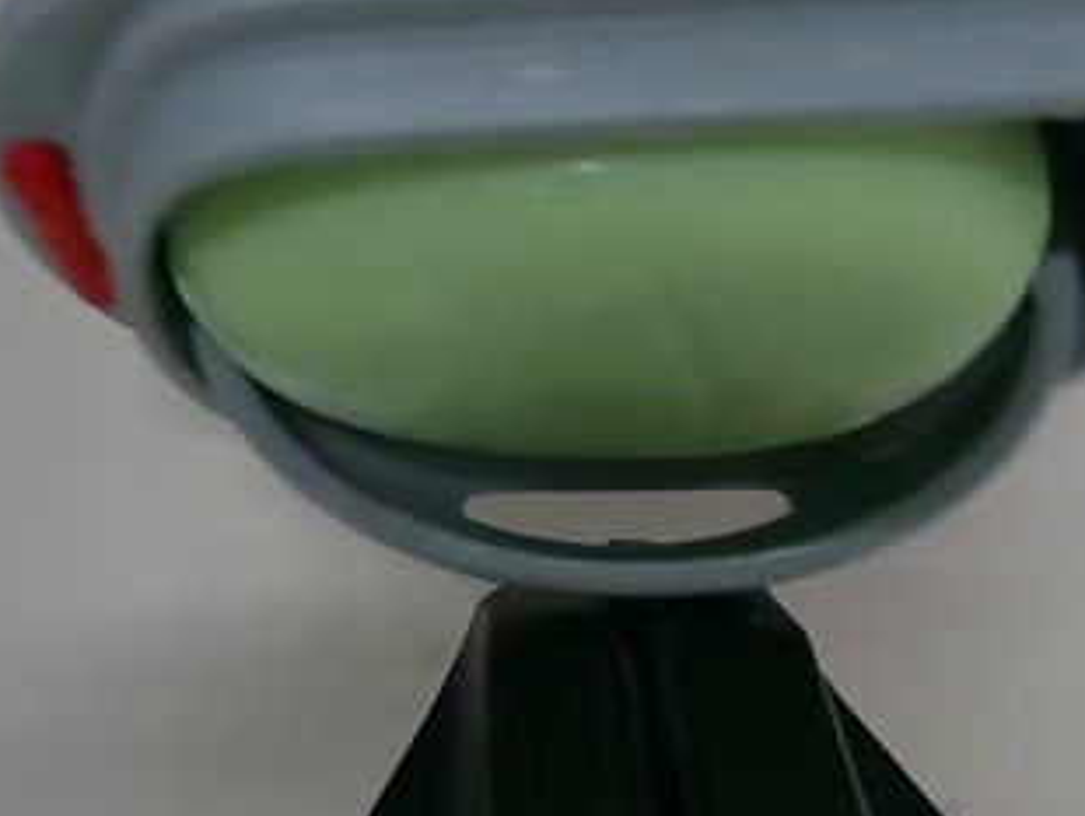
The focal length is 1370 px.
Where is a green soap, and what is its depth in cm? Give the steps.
Pixel: (754, 288)
Opposite edges: (206, 331), (1030, 275)
Size in pixels = √((1030 - 206)² + (331 - 275)²) = 826 px
True size ≈ 4.3 cm
Depth = focal length · true size / size in pixels = 1370 · 4.3 / 826 = 7.1 cm
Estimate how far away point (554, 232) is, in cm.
6.6
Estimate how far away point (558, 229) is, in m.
0.066
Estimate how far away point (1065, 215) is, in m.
0.075
